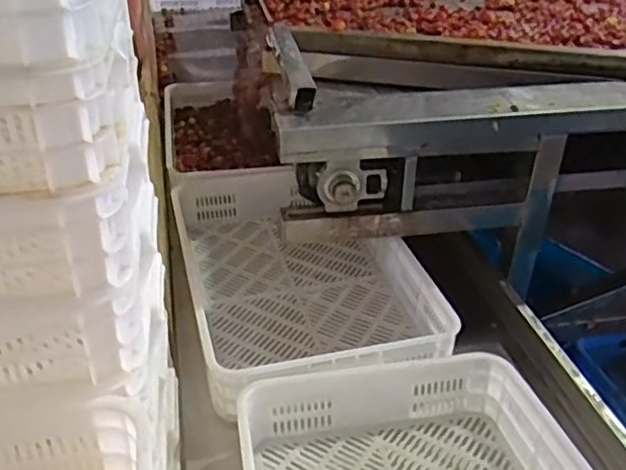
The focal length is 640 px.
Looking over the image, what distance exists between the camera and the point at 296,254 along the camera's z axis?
130.9 cm

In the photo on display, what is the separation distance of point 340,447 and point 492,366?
0.819 feet

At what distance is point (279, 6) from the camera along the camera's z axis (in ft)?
5.631

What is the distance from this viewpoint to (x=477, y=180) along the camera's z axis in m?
1.147

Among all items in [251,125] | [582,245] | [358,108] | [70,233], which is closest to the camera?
[70,233]

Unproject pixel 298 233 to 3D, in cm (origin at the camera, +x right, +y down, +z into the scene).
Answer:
(-2.5, -0.3, 111.3)

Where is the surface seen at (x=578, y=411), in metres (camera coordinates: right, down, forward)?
(0.397, 0.264, 0.959)

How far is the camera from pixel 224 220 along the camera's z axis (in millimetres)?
1403

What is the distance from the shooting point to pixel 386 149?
106.3 centimetres

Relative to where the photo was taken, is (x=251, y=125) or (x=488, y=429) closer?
(x=488, y=429)

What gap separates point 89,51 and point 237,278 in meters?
0.796

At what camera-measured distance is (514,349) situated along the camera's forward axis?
1097 mm

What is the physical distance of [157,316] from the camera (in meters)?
0.739

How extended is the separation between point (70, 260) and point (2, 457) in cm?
21.9

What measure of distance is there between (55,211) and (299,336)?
0.662 metres

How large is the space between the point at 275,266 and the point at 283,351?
239 mm

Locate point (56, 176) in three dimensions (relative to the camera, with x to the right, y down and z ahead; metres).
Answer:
(-0.199, -0.045, 0.498)

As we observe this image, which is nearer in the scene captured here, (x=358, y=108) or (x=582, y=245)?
(x=358, y=108)

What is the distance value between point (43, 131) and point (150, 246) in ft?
0.774

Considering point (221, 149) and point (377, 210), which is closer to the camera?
point (377, 210)

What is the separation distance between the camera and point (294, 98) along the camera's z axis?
1036 mm

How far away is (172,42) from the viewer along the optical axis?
8.624 ft

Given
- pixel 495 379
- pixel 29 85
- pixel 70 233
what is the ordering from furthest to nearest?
pixel 495 379, pixel 70 233, pixel 29 85
